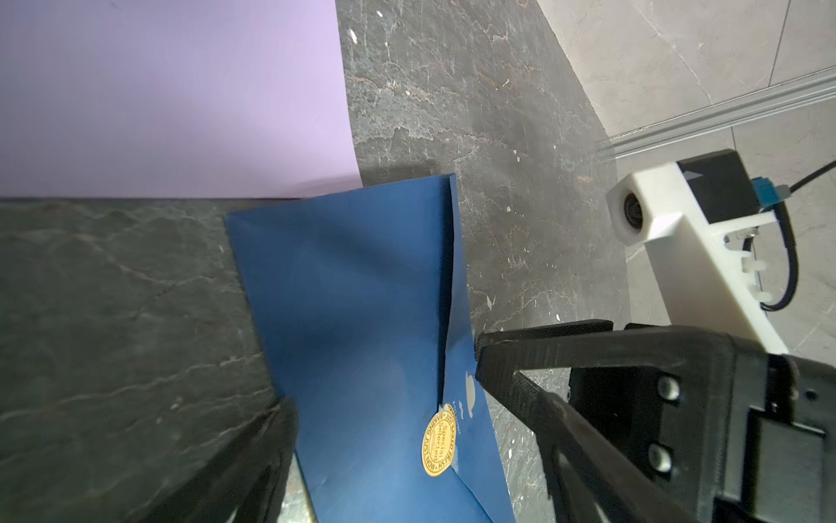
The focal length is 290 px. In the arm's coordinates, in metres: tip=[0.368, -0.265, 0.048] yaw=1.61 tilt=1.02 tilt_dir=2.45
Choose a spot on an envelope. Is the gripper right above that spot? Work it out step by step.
Envelope: at (349, 262)
Spot straight below the gripper: (360, 399)
Gap right in the picture: about -0.010 m
Gap up in the picture: about 0.049 m
Picture right, in the arm's axes = (cos(yaw), sin(yaw)) = (cos(1.61), sin(1.61)) = (-0.039, 0.999)
Picture up, in the arm's axes = (-sin(yaw), cos(yaw)) = (-0.999, -0.039)
Move = gap right * picture right + gap up * picture up = -0.010 * (-0.039, 0.999) + 0.049 * (-0.999, -0.039) = (-0.049, -0.012) m
Target = tip + move = (0.368, -0.265) + (-0.049, -0.012) = (0.319, -0.277) m
Distance to move = sqrt((-0.049)^2 + (-0.012)^2) = 0.050 m
Lined up (within 0.02 m)? 0.050 >= 0.02, so no
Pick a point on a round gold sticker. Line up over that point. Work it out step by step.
Round gold sticker: at (439, 436)
Spot straight below the gripper: (360, 399)
Gap right in the picture: about 0.048 m
Gap up in the picture: about -0.025 m
Picture right, in the arm's axes = (cos(yaw), sin(yaw)) = (cos(1.61), sin(1.61)) = (-0.039, 0.999)
Picture up, in the arm's axes = (-sin(yaw), cos(yaw)) = (-0.999, -0.039)
Move = gap right * picture right + gap up * picture up = 0.048 * (-0.039, 0.999) + (-0.025) * (-0.999, -0.039) = (0.023, 0.049) m
Target = tip + move = (0.368, -0.265) + (0.023, 0.049) = (0.391, -0.216) m
Distance to move = sqrt(0.023^2 + 0.049^2) = 0.054 m
Lined up before moving (within 0.02 m)? 0.054 >= 0.02, so no
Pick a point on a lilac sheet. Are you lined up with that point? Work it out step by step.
Lilac sheet: at (161, 99)
Spot straight below the gripper: (360, 399)
Gap right in the picture: about -0.073 m
Gap up in the picture: about 0.085 m
Picture right, in the arm's axes = (cos(yaw), sin(yaw)) = (cos(1.61), sin(1.61)) = (-0.039, 0.999)
Picture up, in the arm's axes = (-sin(yaw), cos(yaw)) = (-0.999, -0.039)
Move = gap right * picture right + gap up * picture up = -0.073 * (-0.039, 0.999) + 0.085 * (-0.999, -0.039) = (-0.082, -0.076) m
Target = tip + move = (0.368, -0.265) + (-0.082, -0.076) = (0.286, -0.341) m
Distance to move = sqrt((-0.082)^2 + (-0.076)^2) = 0.112 m
Lined up (within 0.02 m)? 0.112 >= 0.02, so no
